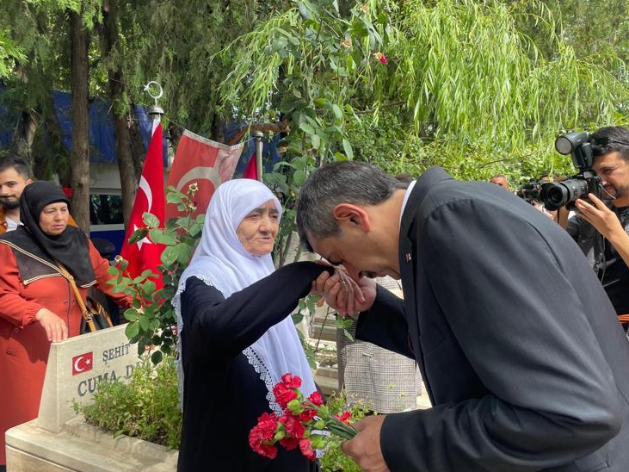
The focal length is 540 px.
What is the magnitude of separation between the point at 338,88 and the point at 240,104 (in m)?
2.11

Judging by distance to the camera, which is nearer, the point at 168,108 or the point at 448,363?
the point at 448,363

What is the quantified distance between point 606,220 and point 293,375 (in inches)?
58.4

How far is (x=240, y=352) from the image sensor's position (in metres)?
1.55

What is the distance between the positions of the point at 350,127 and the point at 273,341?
3.43 m

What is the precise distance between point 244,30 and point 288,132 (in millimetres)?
3491

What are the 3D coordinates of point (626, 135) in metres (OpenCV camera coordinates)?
(1.43, -0.46, 2.45)

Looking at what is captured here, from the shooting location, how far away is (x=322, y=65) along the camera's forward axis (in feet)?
8.98

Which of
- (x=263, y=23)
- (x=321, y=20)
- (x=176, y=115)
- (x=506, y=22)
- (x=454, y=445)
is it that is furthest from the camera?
(x=176, y=115)

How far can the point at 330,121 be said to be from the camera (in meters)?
2.59

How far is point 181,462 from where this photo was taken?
5.38ft

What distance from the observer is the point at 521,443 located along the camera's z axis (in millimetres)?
815

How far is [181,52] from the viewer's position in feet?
19.6

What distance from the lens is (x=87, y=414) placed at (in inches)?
104

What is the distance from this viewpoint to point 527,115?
17.6 feet

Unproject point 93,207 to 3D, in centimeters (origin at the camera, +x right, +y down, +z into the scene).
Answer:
(-464, -61, 1132)

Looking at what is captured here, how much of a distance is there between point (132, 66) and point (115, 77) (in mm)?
650

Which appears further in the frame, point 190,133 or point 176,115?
point 176,115

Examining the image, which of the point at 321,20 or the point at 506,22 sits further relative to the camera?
the point at 506,22

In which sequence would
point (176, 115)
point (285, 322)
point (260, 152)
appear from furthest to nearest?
point (176, 115) → point (260, 152) → point (285, 322)

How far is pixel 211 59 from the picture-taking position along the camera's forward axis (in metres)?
5.72

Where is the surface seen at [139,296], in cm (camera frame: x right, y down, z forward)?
(-77, 27, 237)

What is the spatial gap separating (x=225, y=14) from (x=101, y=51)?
1493mm
